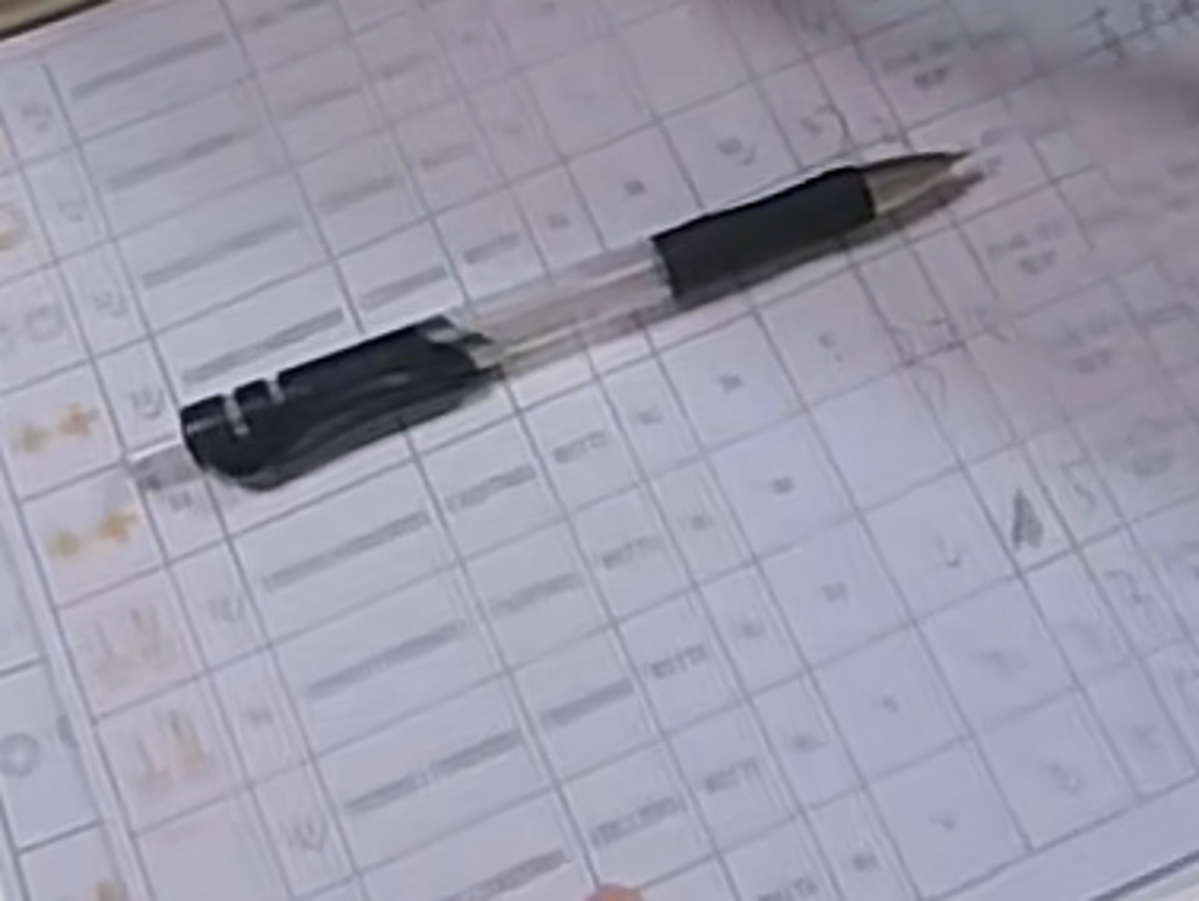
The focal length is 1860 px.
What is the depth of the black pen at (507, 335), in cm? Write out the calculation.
Edges: (151, 479), (968, 155)
Real size across the line of sight ≈ 14.9 cm
Apparent size = √((968 - 151)² + (479 - 155)²) = 879 px
Distance from the camera = focal length · real size / apparent size = 1860 · 14.9 / 879 = 31.5 cm
